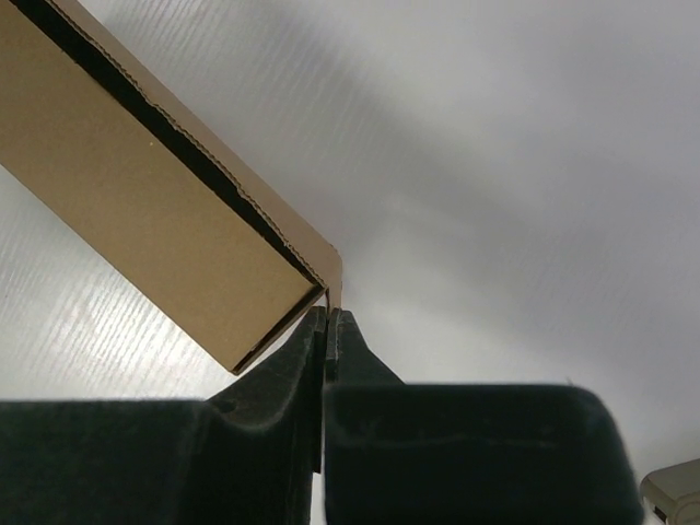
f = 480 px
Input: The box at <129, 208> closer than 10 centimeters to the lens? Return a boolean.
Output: false
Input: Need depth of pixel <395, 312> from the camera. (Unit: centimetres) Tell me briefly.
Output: The z-distance from the camera to pixel <395, 312> is 27.2 centimeters.
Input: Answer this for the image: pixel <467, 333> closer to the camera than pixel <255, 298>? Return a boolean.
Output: false
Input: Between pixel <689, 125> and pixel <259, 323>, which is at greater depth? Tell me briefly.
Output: In this photo, of pixel <689, 125> and pixel <259, 323>, the more distant one is pixel <689, 125>.
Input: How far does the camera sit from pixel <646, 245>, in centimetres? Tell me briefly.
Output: Pixel <646, 245> is at a depth of 27.5 centimeters.
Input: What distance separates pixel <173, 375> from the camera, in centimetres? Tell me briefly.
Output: The range from the camera to pixel <173, 375> is 27.1 centimeters.
